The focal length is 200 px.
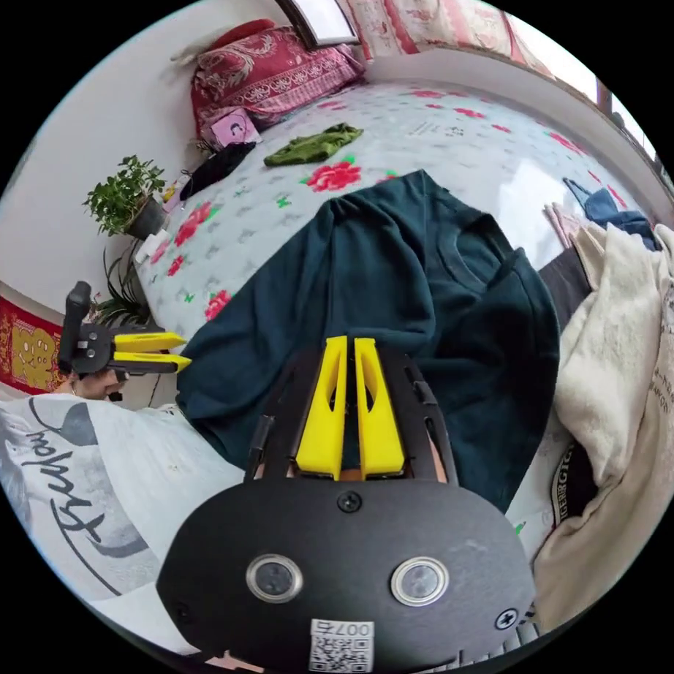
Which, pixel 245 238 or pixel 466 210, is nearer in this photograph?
pixel 466 210

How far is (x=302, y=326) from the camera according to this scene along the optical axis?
0.966ft

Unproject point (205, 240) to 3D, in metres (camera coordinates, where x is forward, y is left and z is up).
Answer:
(0.488, 0.380, 0.280)

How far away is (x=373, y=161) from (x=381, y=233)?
11.47 inches

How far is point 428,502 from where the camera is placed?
40 mm

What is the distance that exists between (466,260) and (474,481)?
0.301 metres

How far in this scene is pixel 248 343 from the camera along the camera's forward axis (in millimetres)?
307

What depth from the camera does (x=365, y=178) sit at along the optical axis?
1.243 ft

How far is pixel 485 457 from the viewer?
0.181 metres

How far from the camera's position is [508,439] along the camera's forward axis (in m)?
0.177

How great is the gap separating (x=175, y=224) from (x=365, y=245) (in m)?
0.878

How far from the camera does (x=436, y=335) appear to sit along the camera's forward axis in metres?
0.243

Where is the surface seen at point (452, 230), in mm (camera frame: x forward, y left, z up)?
(277, -187, 174)

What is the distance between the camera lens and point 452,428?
0.665 ft

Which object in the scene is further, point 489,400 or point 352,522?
point 489,400

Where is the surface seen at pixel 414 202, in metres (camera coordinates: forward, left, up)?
(0.304, -0.137, 0.240)

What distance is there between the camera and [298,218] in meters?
0.391

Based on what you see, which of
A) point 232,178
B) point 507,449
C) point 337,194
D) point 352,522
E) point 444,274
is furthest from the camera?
point 232,178

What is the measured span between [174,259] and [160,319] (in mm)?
223

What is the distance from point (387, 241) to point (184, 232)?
2.396 feet

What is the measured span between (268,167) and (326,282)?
1.903 ft

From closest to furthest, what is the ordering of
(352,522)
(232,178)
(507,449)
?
(352,522) → (507,449) → (232,178)

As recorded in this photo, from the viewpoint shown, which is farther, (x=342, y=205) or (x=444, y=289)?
(x=342, y=205)
